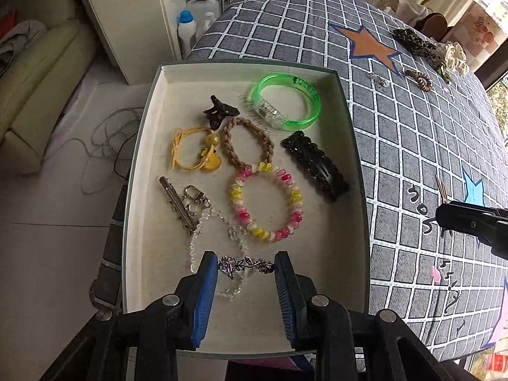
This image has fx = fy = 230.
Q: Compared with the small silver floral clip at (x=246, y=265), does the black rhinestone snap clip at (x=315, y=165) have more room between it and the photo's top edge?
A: no
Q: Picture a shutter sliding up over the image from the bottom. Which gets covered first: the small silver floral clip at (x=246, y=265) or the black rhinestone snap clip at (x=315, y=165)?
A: the small silver floral clip
